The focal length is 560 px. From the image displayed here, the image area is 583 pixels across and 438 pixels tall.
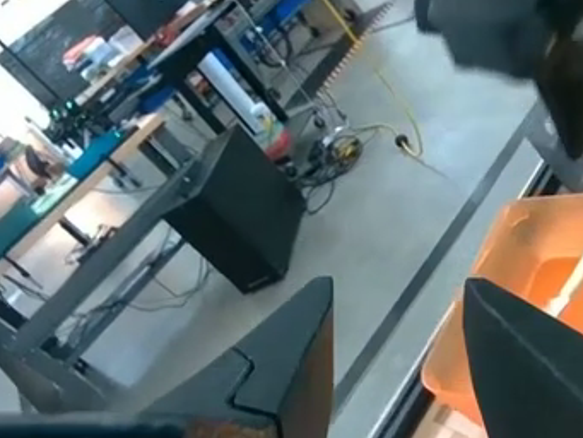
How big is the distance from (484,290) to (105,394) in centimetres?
315.8

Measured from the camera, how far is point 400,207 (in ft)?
8.28

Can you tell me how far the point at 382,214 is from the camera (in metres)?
2.59

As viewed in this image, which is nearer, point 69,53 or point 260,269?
point 260,269

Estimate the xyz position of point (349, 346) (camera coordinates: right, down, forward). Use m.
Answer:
(0.222, 0.472, 2.059)

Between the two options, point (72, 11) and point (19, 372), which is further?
point (72, 11)

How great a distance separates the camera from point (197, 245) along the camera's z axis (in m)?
2.56

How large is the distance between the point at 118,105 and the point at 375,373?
2.42 m

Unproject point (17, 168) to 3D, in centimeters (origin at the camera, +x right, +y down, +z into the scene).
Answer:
(-155.9, -29.3, 335.0)

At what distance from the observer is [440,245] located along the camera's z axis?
2133 mm

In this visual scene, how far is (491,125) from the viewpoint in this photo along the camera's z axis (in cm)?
252.1

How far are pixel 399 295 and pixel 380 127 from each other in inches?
60.04

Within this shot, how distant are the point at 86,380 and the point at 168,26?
208.4cm

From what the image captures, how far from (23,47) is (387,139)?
2.45m

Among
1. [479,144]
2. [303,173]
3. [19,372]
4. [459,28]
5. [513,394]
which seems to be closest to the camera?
[513,394]

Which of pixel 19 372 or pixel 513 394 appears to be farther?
pixel 19 372

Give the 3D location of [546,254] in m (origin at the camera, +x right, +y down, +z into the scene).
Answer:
(0.227, 0.031, 0.471)

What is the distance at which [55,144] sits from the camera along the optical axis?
3310 mm

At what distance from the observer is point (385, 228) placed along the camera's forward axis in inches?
97.99

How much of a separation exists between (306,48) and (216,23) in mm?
1599

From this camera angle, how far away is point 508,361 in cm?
8.0

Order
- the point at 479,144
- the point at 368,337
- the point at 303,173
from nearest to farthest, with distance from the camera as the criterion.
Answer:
the point at 368,337, the point at 479,144, the point at 303,173

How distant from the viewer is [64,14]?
3.82 metres
